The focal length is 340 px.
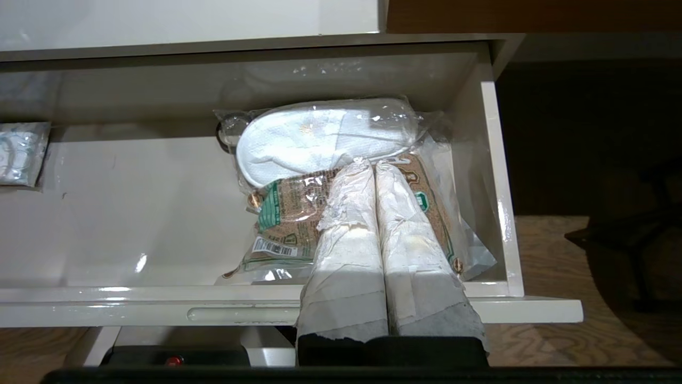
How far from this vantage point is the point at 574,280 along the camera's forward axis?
850 millimetres

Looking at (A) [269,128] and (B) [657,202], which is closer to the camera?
(A) [269,128]

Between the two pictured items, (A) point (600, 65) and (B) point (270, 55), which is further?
(A) point (600, 65)

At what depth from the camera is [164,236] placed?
53.3 centimetres

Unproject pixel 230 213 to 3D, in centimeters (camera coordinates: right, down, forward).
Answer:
(-17.7, 3.0, 53.7)

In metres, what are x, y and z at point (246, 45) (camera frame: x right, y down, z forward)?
(-0.108, -0.166, 0.379)

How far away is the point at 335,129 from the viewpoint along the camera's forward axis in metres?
0.50

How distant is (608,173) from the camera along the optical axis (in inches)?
35.71

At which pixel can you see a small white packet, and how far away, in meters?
[18,152], 0.532 meters

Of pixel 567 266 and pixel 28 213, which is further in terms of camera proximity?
pixel 567 266

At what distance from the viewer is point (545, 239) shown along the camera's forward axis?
0.87m

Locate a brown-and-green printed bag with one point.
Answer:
[287,214]

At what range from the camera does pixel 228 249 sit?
52.3 cm

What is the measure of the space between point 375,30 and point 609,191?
0.87 meters

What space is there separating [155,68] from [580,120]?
3.389 feet

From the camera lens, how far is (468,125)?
45.4 cm

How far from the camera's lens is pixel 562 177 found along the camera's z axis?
0.91 m

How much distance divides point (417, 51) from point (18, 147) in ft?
2.04

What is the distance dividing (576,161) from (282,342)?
0.87 m
